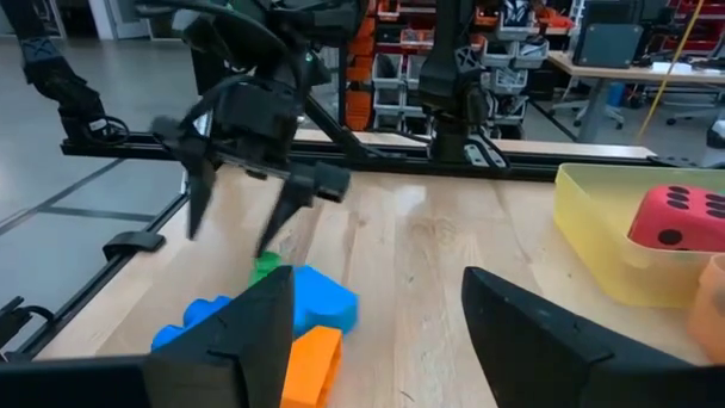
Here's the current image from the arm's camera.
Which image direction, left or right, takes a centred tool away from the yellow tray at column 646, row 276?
left
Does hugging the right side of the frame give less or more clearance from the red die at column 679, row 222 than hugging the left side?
less
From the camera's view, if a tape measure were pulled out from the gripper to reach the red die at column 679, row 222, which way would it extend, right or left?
right
